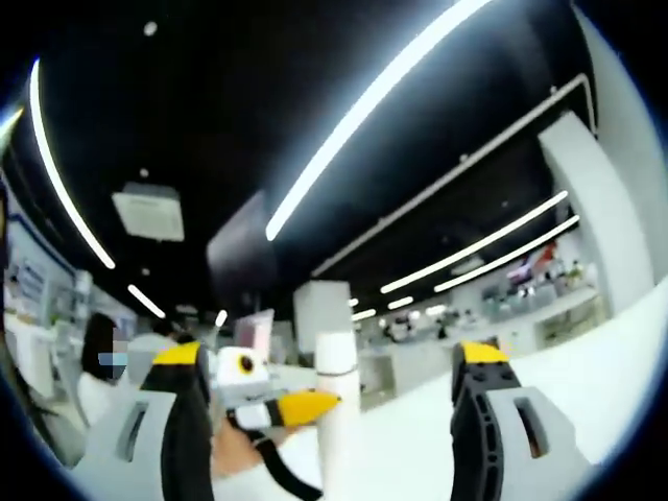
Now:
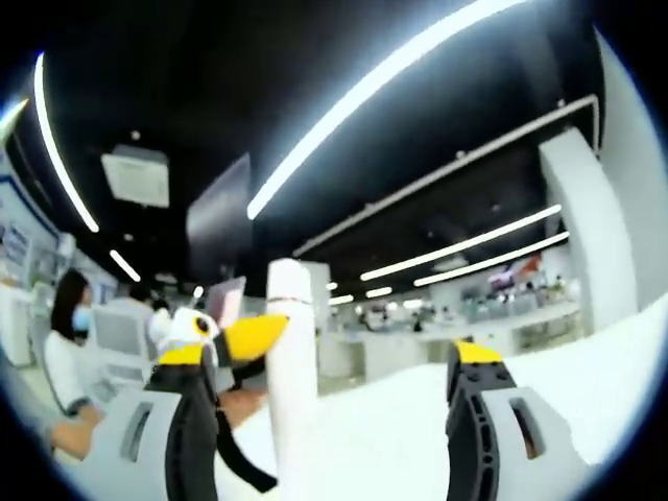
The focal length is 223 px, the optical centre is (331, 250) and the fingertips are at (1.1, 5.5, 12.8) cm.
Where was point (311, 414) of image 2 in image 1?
[352, 436]
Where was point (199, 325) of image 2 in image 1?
[244, 364]
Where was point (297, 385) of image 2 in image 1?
[341, 416]
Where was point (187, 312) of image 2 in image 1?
[228, 351]
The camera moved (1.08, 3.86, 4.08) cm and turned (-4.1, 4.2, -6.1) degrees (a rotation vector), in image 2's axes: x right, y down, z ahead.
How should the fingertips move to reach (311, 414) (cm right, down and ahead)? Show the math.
Match in image 1: (352, 436)
Lens distortion: too large to triangulate
Estimated depth ~ 13.8 cm
Right of the camera ~ -1.5 cm
Down from the camera ~ 12.8 cm
Offset = (right, down, depth) - fingertips = (-1.5, 12.8, 13.8) - (1.1, 5.5, 12.8) = (-2.6, 7.3, 1.0) cm
Between the fingers? no
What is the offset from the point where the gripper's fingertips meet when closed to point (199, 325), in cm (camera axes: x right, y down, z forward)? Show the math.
Match in image 1: (244, 364)
Lens distortion: too large to triangulate
Estimated depth ~ 21.9 cm
Right of the camera ~ -15.5 cm
Down from the camera ~ 8.9 cm
Offset = (right, down, depth) - fingertips = (-15.5, 8.9, 21.9) - (1.1, 5.5, 12.8) = (-16.6, 3.4, 9.1) cm
Between the fingers? no
